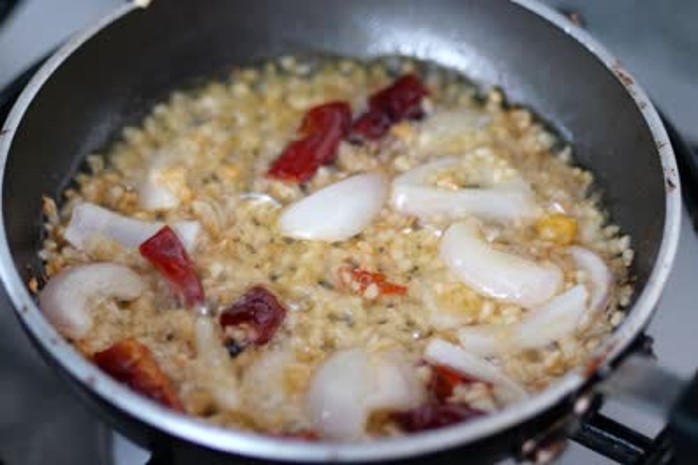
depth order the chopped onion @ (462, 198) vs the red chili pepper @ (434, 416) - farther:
chopped onion
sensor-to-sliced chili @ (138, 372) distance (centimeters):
32.2
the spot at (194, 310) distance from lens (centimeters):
34.7
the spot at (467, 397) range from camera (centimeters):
32.0
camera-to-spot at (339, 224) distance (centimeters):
36.0
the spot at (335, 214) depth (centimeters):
36.1
